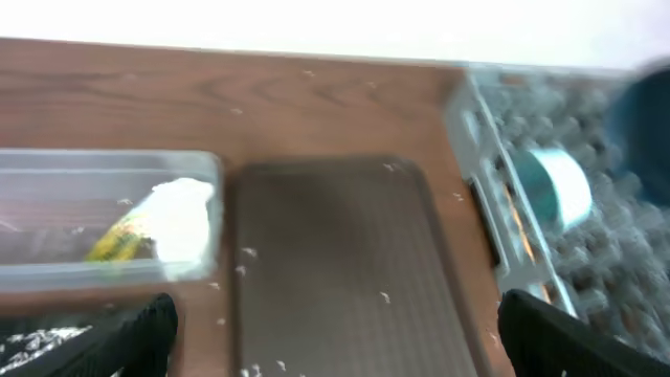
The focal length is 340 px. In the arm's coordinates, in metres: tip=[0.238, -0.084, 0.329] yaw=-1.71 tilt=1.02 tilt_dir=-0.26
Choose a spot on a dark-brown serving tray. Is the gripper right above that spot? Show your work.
Dark-brown serving tray: pixel (335, 261)
Spot straight below the gripper: (276, 375)
Gap right in the picture ≈ 0.064 m
Gap up in the picture ≈ 0.133 m
Picture right, in the arm's axes = (cos(yaw), sin(yaw)) = (cos(-1.71), sin(-1.71)) = (-0.139, -0.990)
Picture up, in the arm's axes = (-sin(yaw), cos(yaw)) = (0.990, -0.139)
Move = gap right × picture right + gap up × picture up = 0.064 × (-0.139, -0.990) + 0.133 × (0.990, -0.139) = (0.123, -0.082) m
New position = tip + move = (0.238, -0.084) + (0.123, -0.082) = (0.361, -0.166) m
Distance to move = √(0.123² + (-0.082)²) = 0.148 m
Lined up (within 0.02 m)? 0.148 ≥ 0.02, so no
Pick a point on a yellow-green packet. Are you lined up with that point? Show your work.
Yellow-green packet: pixel (119, 243)
Spot straight below the gripper: (276, 375)
Gap right in the picture ≈ -0.193 m
Gap up in the picture ≈ 0.129 m
Picture right, in the arm's axes = (cos(yaw), sin(yaw)) = (cos(-1.71), sin(-1.71)) = (-0.139, -0.990)
Picture up, in the arm's axes = (-sin(yaw), cos(yaw)) = (0.990, -0.139)
Move = gap right × picture right + gap up × picture up = -0.193 × (-0.139, -0.990) + 0.129 × (0.990, -0.139) = (0.155, 0.173) m
New position = tip + move = (0.238, -0.084) + (0.155, 0.173) = (0.393, 0.089) m
Distance to move = √(0.155² + 0.173²) = 0.232 m
Lined up (within 0.02 m)? 0.232 ≥ 0.02, so no
